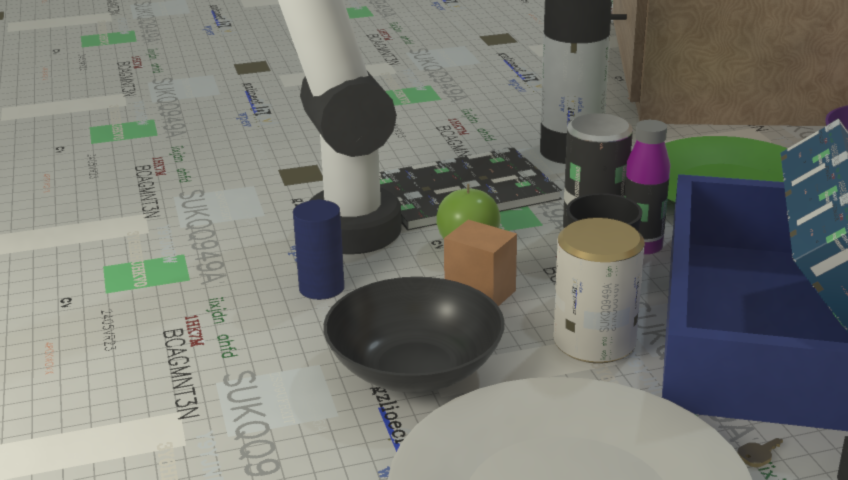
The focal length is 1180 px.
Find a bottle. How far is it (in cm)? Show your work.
Pixel: (649, 181)
Opposite edges: (625, 185), (667, 188)
Size in the image = √((667 - 625)² + (188 - 185)²) = 42 px
Real size ≈ 4.1 cm
Distance = focal length · real size / size in the image = 1180 · 4.1 / 42 = 115.2 cm
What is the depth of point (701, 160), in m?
1.383
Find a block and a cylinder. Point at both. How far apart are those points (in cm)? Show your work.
Block: pixel (482, 259), depth ≈ 109.5 cm
Cylinder: pixel (319, 249), depth ≈ 111.1 cm
Gap across the image ≈ 15.3 cm
Depth gap = 111.1 - 109.5 = 1.6 cm
Straight-line distance = √(gap across the image² + depth gap²) = √(15.3² + 1.6²) = 15.4 cm
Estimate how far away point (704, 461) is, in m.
0.895
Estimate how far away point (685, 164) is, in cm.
137.4
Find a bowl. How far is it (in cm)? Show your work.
Pixel: (414, 332)
Opposite edges: (324, 335), (502, 335)
Size in the image = 502 - 324 = 178 px
Real size ≈ 15.3 cm
Distance = focal length · real size / size in the image = 1180 · 15.3 / 178 = 101.4 cm
